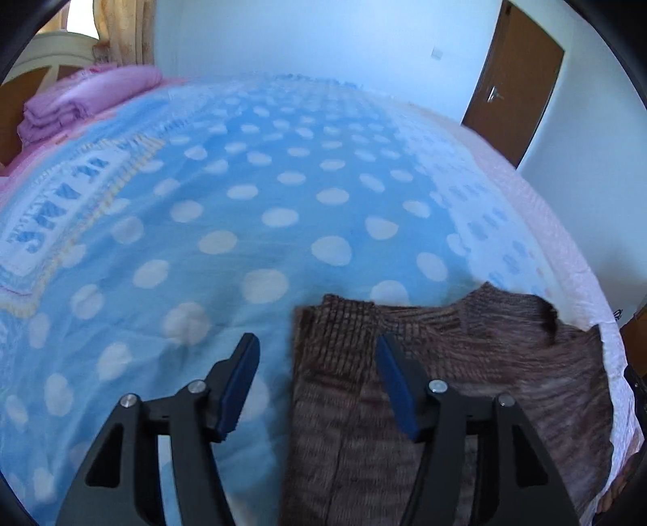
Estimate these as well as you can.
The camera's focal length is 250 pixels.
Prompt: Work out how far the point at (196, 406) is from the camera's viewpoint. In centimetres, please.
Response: It's 6.3 cm away.

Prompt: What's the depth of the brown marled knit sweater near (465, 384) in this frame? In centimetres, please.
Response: Somewhere near 11.3 cm.

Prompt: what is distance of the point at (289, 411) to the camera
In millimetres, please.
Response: Maybe 116 mm.

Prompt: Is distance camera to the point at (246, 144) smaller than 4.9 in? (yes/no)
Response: no

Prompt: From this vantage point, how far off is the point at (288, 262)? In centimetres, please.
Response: The camera is 17.7 cm from the point at (288, 262).

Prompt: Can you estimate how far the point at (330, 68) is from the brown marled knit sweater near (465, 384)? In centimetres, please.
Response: Around 209.6 cm.

